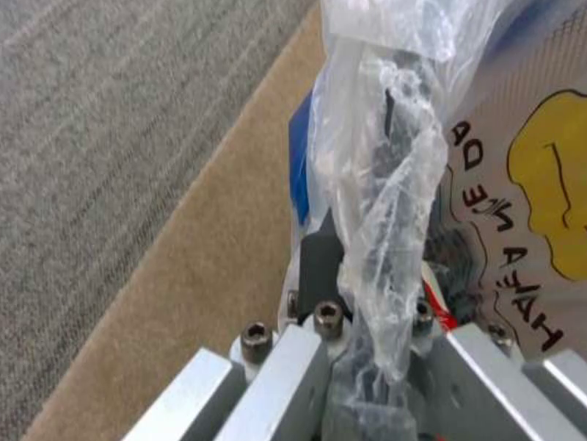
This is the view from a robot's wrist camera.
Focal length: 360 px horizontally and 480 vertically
For the point at x=572, y=192 versus the point at x=161, y=231, closer to the camera is the point at x=572, y=192.
The depth of the point at x=54, y=429 is 321mm.
The point at x=97, y=81 and the point at x=132, y=395 differ in depth, and the closer of them is the point at x=132, y=395.
Comparing the point at x=308, y=44 with the point at x=158, y=280, the nearer to the camera is the point at x=158, y=280.
